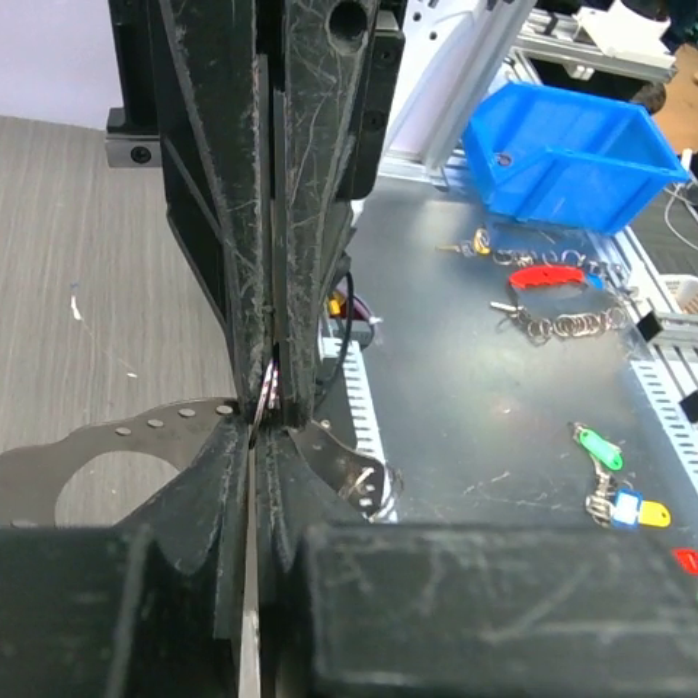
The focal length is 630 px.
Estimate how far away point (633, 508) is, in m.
0.583
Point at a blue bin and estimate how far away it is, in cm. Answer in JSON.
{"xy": [573, 163], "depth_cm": 75.8}
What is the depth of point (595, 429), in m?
0.644
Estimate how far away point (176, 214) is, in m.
0.174
